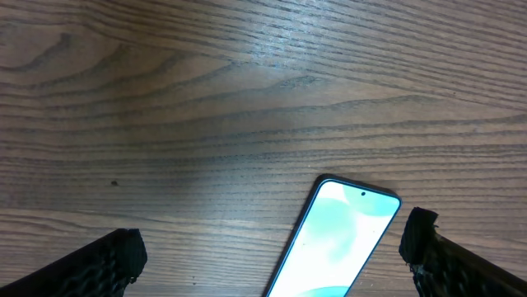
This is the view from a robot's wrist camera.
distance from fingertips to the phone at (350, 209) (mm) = 137
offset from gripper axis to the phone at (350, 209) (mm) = 69 right / 64 down
